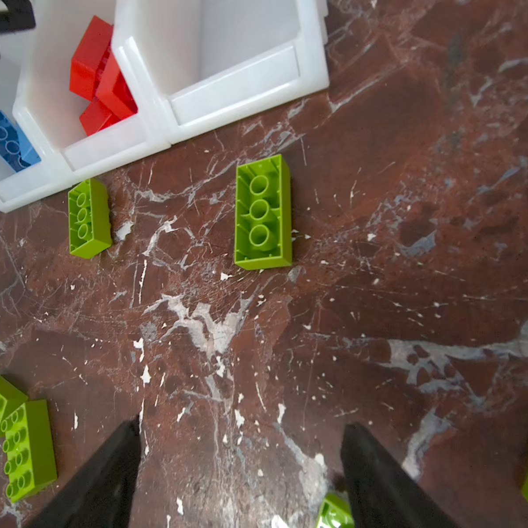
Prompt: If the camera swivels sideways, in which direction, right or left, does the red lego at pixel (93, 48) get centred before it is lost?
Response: Left.

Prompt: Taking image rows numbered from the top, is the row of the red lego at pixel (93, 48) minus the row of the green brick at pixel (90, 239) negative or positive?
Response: Negative.

